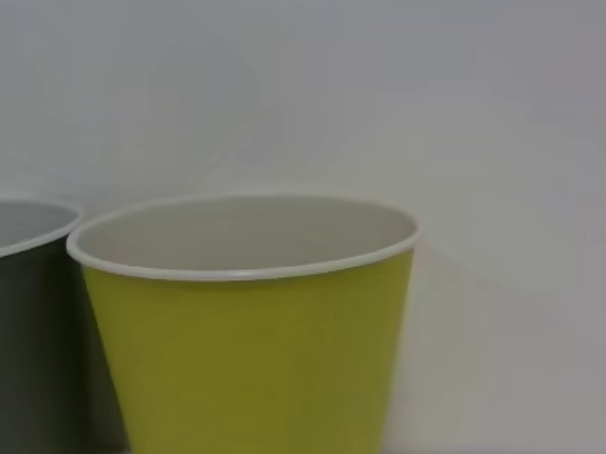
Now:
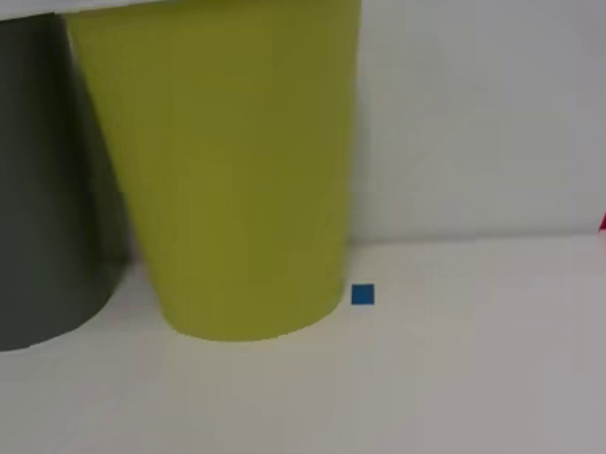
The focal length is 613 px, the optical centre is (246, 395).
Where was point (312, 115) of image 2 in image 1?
[354, 388]
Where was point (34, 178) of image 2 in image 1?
[28, 405]
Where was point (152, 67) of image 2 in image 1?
[175, 338]
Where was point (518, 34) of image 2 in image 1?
[571, 273]
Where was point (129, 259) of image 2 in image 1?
[128, 445]
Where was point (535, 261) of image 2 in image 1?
out of view
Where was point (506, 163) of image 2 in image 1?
[548, 393]
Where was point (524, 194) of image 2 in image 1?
[566, 424]
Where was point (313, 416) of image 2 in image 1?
out of view
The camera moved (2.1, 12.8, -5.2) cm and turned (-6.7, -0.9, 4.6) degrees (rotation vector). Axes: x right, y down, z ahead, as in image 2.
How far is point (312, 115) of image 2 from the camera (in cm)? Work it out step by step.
Same point in image 1: (354, 388)
Lens distortion: small
Without the rotation = (354, 388) rotated by (6.7, 0.9, -4.6) degrees = (361, 307)
Parallax in y = 307 - 115 = 192 px
Pixels from centre = 307 - 395 = -88 px
Depth = (focal length * move down - pixels from centre * move ahead) / parallax = (613 * 12.8 - (-88) * (-5.2)) / 192 = (7846.4 - 457.6) / 192 = 7388.8 / 192 = 38.5 cm
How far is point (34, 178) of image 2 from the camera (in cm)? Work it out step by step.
Same point in image 1: (28, 405)
Lens distortion: small
Without the rotation = (28, 405) rotated by (6.7, 0.9, -4.6) degrees = (37, 350)
Parallax in y = 350 - 178 = 172 px
Pixels from centre = 350 - 395 = -45 px
Depth = (focal length * move down - pixels from centre * move ahead) / parallax = (613 * 12.8 - (-45) * (-5.2)) / 172 = (7846.4 - 234) / 172 = 7612.4 / 172 = 44.3 cm
